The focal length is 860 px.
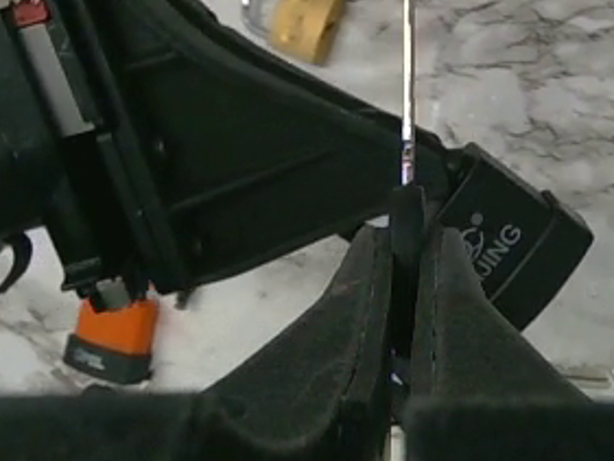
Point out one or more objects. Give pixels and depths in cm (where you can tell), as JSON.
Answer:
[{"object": "key", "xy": [407, 79]}, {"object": "brass padlock", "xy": [291, 12], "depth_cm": 41.5}, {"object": "black padlock", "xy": [516, 245], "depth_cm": 25.7}]

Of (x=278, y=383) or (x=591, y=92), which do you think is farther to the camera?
(x=591, y=92)

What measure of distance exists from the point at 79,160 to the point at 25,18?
1.51 inches

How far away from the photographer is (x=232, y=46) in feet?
0.80

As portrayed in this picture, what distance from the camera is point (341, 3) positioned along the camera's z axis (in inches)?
16.02

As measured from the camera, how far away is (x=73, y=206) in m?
0.23

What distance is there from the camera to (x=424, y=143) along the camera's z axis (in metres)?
0.25

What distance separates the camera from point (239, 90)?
0.24 m

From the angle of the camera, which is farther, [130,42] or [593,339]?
[593,339]

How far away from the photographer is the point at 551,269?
25.8 centimetres

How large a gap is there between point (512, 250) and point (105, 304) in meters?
0.12

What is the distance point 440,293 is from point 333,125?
0.453ft

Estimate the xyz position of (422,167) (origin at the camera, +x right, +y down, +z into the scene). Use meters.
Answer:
(0.034, -0.019, 0.250)

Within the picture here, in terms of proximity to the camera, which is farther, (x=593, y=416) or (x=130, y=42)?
(x=130, y=42)

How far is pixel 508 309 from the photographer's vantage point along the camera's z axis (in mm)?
261

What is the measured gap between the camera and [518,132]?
358 millimetres

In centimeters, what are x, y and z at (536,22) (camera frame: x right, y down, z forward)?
(9.8, -8.9, 35.4)

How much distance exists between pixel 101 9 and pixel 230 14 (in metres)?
0.24
